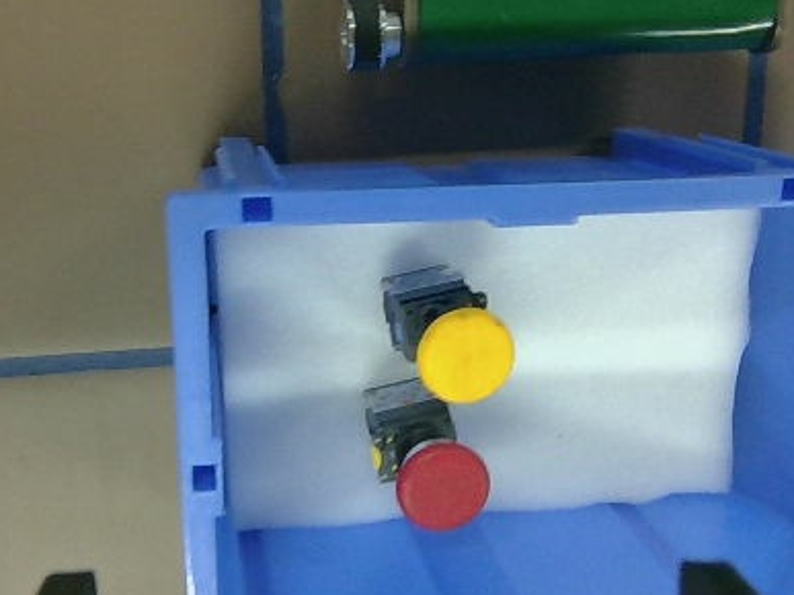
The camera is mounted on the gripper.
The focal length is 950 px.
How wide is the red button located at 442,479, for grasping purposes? Around 4.1 cm across.
